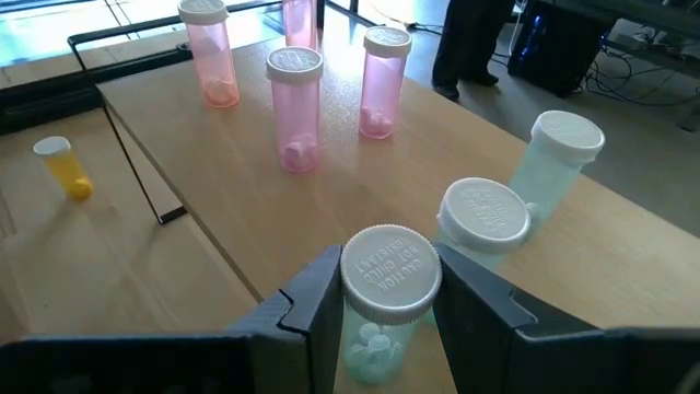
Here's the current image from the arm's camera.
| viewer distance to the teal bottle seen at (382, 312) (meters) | 0.082 |
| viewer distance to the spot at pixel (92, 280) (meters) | 0.301 |
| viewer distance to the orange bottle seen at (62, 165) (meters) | 0.335 |
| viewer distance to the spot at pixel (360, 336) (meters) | 0.100 |
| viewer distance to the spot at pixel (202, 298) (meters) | 0.300 |
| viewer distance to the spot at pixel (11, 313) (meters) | 0.277 |
